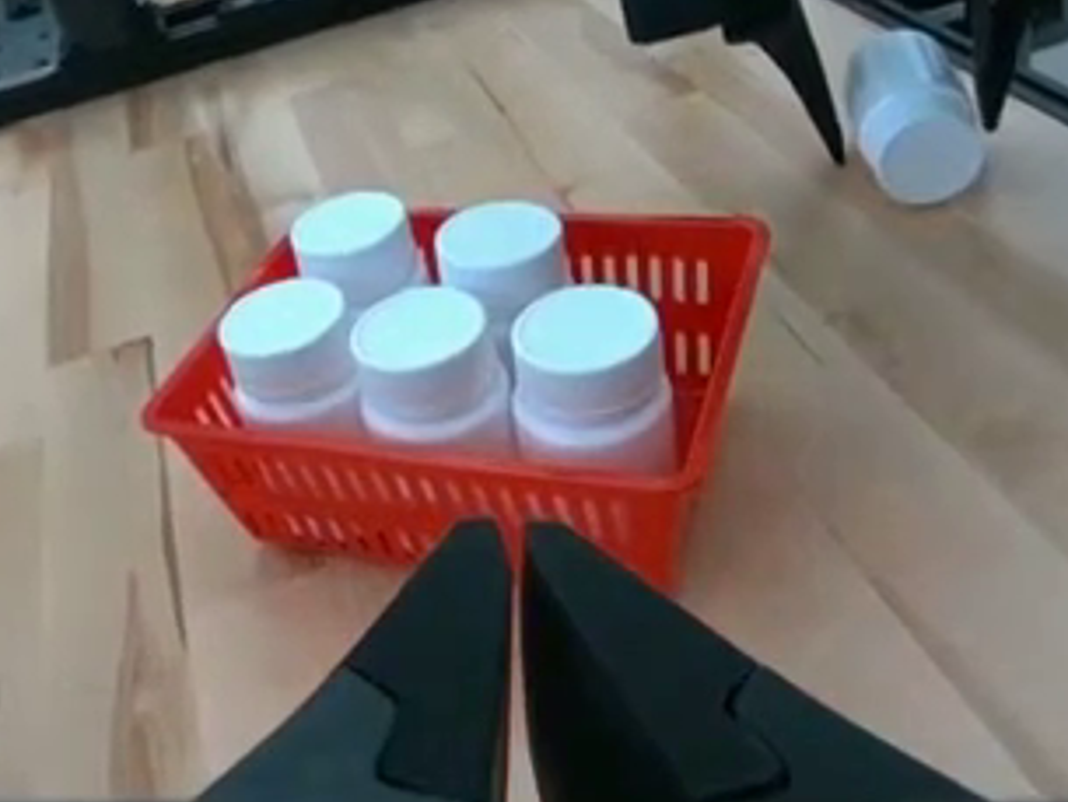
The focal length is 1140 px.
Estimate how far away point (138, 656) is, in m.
0.319
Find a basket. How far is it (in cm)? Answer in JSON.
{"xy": [355, 499], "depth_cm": 30.3}
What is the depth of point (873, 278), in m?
0.386
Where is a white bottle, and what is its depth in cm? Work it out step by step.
Position in the image: (590, 330)
Endpoints: (593, 285), (593, 467)
Apparent span = 467 - 285 = 182 px
Real span ≈ 4.5 cm
Depth = focal length · real span / apparent span = 1140 · 4.5 / 182 = 28.2 cm
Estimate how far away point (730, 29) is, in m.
0.413
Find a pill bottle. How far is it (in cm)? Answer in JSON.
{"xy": [495, 243], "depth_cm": 31.2}
